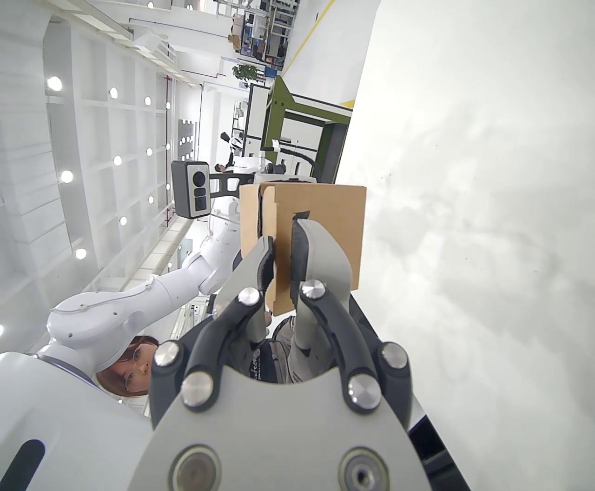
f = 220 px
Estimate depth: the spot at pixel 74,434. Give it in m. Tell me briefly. Roughly 0.2 m from the viewpoint.
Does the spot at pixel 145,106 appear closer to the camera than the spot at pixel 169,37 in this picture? No.
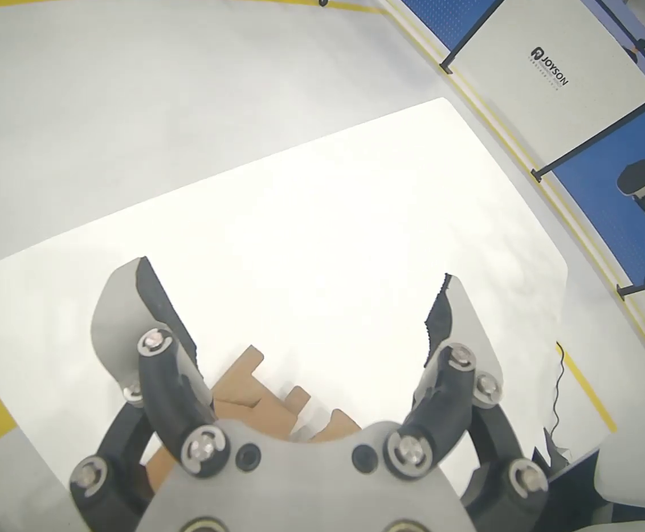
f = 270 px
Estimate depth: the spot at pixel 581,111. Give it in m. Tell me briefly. Roughly 2.3 m from the viewpoint.
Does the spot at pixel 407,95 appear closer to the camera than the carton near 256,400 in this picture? No.
